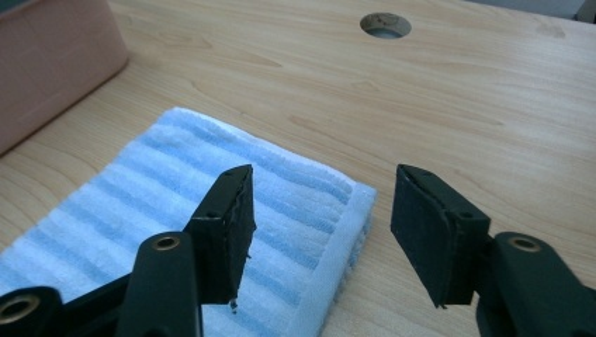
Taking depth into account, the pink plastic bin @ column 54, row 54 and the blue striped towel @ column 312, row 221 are 0.205 m apart.
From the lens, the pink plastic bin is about 0.203 m away.
